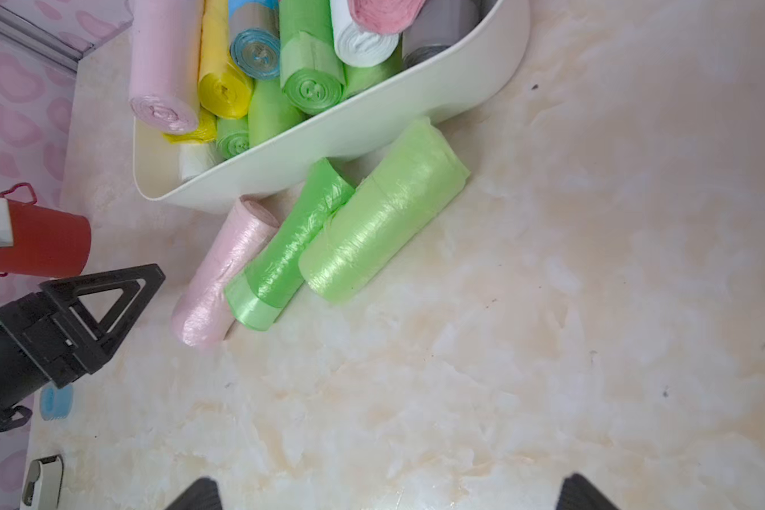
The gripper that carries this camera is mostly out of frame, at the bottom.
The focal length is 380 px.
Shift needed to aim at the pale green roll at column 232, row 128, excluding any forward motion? Pointing the fingers straight at the pale green roll at column 232, row 128 calls for a shift of 0.140 metres left and 0.047 metres up.
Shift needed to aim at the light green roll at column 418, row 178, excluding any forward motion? Pointing the fingers straight at the light green roll at column 418, row 178 calls for a shift of 0.023 metres right and 0.031 metres up.
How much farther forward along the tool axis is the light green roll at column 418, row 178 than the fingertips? The fingertips would draw even with the light green roll at column 418, row 178 after a forward move of 0.193 metres.
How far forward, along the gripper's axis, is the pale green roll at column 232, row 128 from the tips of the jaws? Projected onto the approach axis, the distance from the fingertips to the pale green roll at column 232, row 128 comes to 0.312 metres.
